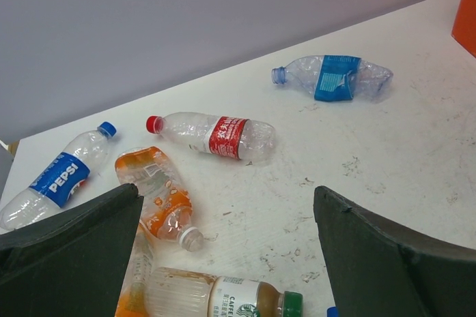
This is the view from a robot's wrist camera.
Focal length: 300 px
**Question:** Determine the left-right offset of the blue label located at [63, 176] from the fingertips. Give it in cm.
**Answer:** 27.5 centimeters to the left.

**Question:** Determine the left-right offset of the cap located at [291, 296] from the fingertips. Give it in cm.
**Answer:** 6.3 centimeters to the right.

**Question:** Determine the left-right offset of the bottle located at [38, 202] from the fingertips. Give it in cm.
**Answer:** 30.4 centimeters to the left.

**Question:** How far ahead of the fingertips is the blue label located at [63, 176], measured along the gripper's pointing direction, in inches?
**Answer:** 7.5 inches.

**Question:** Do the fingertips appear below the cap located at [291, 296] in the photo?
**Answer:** No.

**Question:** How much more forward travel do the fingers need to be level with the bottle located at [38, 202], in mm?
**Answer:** 148 millimeters.

